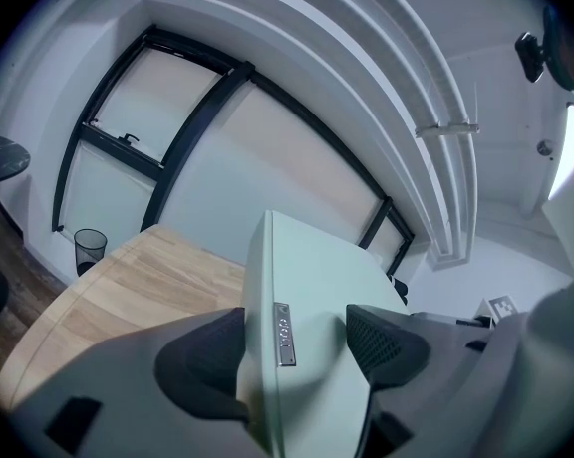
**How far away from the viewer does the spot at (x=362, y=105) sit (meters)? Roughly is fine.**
0.70 meters.

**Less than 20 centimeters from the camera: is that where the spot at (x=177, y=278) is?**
No.

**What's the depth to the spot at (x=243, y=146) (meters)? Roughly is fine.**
0.86 meters.

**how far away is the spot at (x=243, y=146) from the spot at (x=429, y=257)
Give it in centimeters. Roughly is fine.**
245 centimeters.

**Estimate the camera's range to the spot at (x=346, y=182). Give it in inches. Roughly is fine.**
45 inches.

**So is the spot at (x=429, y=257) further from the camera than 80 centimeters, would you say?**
Yes.

